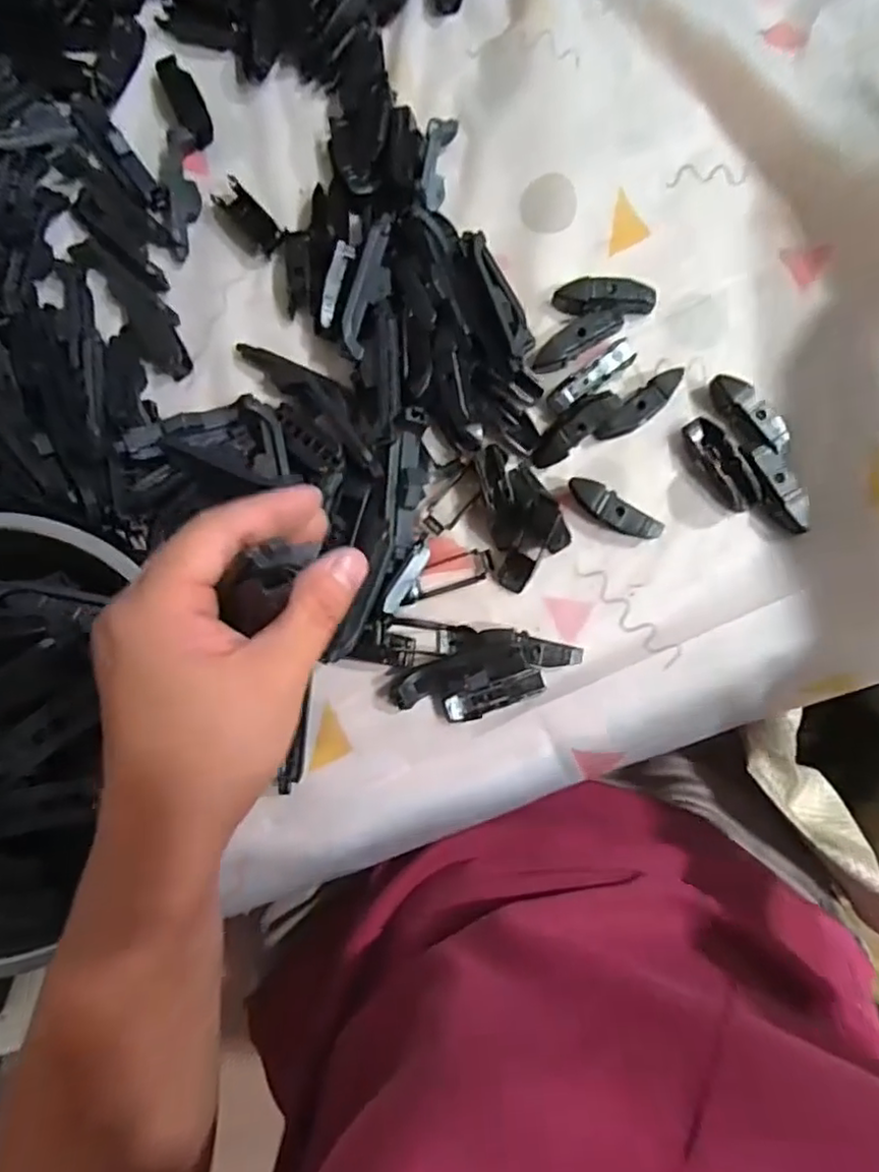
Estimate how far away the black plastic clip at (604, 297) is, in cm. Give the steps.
Edge pixels: (551, 297), (656, 295)
Real size ≈ 5.7 cm
Apparent size = √((656 - 551)² + (297 - 295)²) = 105 px
Focal length ≈ 640 px
Depth = focal length × real size / apparent size = 640 × 5.7 / 105 = 34.7 cm
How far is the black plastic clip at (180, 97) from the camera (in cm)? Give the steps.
Edge pixels: (165, 57), (206, 148)
Real size ≈ 5.8 cm
Apparent size = √((206 - 165)² + (148 - 57)²) = 100 px
Depth = focal length × real size / apparent size = 640 × 5.8 / 100 = 37.1 cm
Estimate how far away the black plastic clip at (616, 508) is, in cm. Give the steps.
Edge pixels: (568, 481), (654, 539)
Real size ≈ 5.4 cm
Apparent size = √((654 - 568)² + (539 - 481)²) = 104 px
Depth = focal length × real size / apparent size = 640 × 5.4 / 104 = 33.2 cm
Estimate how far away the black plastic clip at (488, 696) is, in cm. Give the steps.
Edge pixels: (444, 714), (544, 680)
Real size ≈ 5.4 cm
Apparent size = √((544 - 444)² + (714 - 680)²) = 106 px
Depth = focal length × real size / apparent size = 640 × 5.4 / 106 = 32.6 cm
